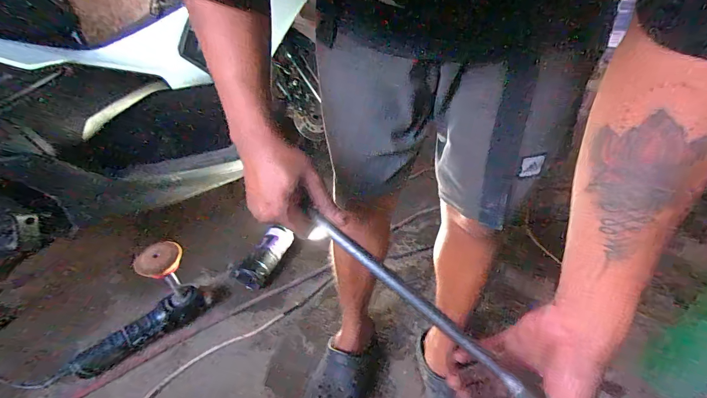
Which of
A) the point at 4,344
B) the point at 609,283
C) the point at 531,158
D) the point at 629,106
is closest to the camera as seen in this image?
the point at 629,106

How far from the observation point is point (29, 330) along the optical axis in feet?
2.841

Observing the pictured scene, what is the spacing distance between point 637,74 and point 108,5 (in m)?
1.752

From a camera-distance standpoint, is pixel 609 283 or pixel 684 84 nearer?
pixel 684 84

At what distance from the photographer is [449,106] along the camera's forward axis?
48.3cm

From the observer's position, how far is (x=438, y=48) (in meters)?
0.386

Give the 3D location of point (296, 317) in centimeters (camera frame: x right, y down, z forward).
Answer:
(-14.6, 30.0, 87.0)

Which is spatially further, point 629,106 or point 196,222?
point 196,222

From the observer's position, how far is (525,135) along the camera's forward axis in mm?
416

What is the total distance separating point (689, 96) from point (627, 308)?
0.530ft

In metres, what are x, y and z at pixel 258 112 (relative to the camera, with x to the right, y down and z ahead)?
(-0.099, -0.090, 0.359)

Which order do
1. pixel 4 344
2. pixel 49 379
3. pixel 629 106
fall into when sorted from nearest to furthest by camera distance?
pixel 629 106 → pixel 49 379 → pixel 4 344

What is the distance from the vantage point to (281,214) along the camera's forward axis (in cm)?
35.5

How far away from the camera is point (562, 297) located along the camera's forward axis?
1.016 feet

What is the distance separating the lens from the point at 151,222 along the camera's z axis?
88.3 centimetres

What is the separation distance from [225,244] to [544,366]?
901 millimetres

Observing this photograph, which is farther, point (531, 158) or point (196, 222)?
point (196, 222)

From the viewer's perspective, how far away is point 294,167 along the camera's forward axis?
0.361 metres

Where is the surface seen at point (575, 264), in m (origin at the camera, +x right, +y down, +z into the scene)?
(0.194, 0.058, 0.301)

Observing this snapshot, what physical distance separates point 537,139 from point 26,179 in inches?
35.82

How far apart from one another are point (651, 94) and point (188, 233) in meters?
0.989

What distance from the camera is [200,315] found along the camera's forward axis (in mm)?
847

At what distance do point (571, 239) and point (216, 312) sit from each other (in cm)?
81.1
